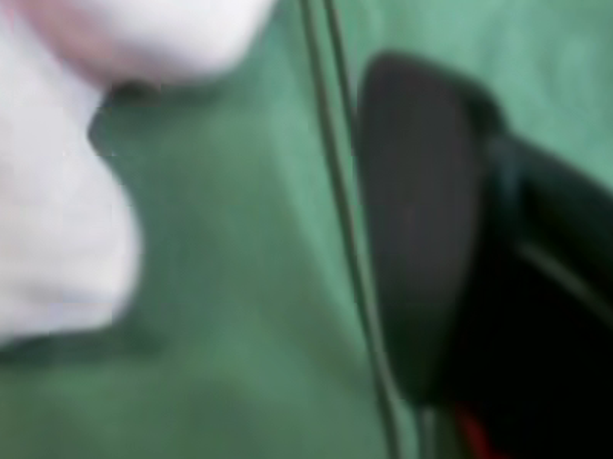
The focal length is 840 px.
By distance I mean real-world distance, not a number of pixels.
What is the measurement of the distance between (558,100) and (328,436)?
0.12 m

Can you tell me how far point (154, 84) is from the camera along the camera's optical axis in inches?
9.02

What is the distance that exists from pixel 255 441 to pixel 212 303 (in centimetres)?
4.0

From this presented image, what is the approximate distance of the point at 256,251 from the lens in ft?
0.78

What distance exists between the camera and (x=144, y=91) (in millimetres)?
229

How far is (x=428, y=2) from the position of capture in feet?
0.82

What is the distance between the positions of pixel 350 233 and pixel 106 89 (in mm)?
80

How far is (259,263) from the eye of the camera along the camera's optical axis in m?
0.24

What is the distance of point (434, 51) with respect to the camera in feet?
0.82

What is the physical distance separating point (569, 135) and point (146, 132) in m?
0.12

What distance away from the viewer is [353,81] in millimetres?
244

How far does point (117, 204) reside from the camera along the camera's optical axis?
0.724 feet

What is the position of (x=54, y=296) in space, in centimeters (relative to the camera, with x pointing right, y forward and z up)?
(-6.6, 21.3, -1.7)

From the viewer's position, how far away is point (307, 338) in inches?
9.56

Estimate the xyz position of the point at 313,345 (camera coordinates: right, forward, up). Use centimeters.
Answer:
(0.1, 24.3, -3.2)

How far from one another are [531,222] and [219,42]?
15.7 cm

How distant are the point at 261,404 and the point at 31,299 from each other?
7.1 centimetres

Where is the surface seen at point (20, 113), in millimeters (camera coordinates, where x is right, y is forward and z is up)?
(-74, 207, 30)
